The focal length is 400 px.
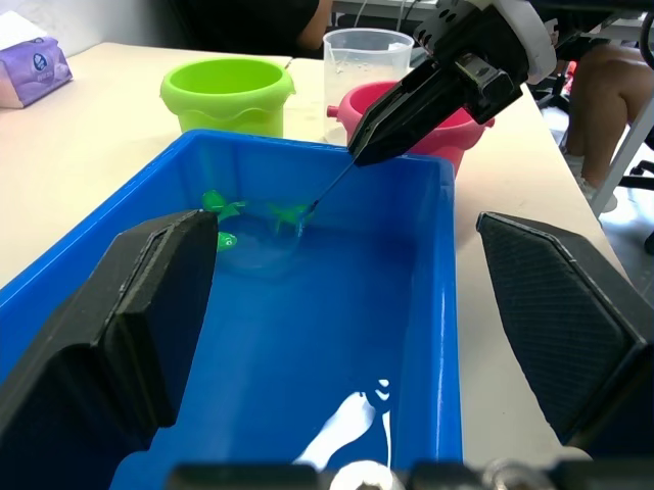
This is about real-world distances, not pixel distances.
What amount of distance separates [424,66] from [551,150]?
0.323 m

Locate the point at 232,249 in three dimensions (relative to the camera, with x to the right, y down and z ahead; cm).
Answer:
(-7.0, 0.6, 31.1)

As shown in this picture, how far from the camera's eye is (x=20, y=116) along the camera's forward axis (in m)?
0.540

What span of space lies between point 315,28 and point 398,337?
88.3 cm

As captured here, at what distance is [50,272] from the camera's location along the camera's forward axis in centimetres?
19.3

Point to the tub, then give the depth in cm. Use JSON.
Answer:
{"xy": [442, 337], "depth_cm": 16.2}

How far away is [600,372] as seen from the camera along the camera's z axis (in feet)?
0.197

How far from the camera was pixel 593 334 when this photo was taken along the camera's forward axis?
0.061 meters

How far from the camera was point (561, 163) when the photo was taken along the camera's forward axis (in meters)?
0.450

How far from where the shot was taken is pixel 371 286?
0.911 feet

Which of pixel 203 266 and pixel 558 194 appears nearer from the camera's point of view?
pixel 203 266

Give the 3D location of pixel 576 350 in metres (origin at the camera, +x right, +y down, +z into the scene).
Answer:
(0.041, 0.018, 0.065)

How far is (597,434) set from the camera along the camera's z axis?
6.4cm

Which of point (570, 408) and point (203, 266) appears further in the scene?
point (203, 266)

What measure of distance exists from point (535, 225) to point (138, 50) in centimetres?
91.0

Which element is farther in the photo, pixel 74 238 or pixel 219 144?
pixel 219 144

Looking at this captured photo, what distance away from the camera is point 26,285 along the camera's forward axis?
0.181 meters

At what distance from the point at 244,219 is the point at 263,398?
0.157m
